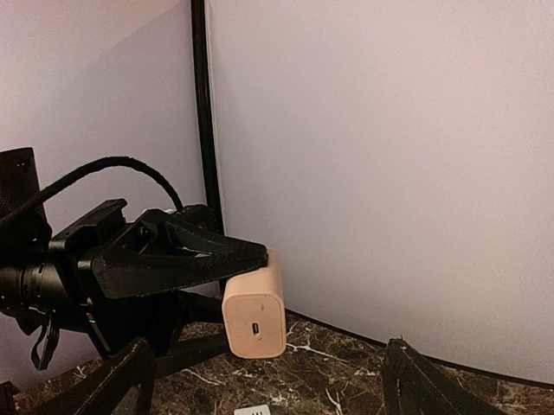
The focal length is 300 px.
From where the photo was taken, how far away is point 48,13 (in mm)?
438

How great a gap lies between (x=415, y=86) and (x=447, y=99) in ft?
0.213

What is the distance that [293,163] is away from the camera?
0.675 m

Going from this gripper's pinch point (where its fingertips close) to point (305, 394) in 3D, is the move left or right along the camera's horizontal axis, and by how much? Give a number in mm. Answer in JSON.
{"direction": "right", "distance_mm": 69}

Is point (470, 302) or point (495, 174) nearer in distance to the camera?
point (495, 174)

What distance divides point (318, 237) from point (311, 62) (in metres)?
0.391

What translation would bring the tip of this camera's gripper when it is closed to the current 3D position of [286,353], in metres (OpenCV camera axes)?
(0.040, 0.272, 0.515)

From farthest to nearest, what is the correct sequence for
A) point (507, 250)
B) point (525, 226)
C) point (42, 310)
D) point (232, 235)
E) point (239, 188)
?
point (232, 235) > point (239, 188) > point (507, 250) > point (525, 226) > point (42, 310)

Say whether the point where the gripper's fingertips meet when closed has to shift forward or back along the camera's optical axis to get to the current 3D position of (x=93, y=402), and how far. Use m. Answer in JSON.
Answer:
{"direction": "back", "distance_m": 0.040}

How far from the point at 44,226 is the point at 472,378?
2.309ft

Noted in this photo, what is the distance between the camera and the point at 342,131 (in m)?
0.575

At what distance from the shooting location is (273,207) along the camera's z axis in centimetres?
74.6

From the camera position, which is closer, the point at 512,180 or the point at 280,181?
the point at 512,180

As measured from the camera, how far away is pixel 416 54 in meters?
0.433

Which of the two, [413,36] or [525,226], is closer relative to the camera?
[525,226]

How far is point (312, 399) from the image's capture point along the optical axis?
1.542ft

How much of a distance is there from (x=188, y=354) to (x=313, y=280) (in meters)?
0.599

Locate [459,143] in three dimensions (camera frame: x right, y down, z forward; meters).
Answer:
(0.327, -0.111, 0.430)

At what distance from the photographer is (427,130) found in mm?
462

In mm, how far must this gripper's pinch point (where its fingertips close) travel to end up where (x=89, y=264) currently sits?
90

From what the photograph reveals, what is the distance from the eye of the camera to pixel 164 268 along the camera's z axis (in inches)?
4.88

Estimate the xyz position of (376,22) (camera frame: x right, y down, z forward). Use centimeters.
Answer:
(20.3, -35.0, 45.7)

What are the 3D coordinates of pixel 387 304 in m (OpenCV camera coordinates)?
(0.260, 0.212, 0.592)

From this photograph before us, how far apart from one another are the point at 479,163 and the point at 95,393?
1.812 feet

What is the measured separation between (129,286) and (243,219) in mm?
713

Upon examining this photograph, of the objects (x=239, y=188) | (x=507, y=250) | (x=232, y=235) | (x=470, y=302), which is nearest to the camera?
(x=507, y=250)

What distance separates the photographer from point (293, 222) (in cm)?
71.7
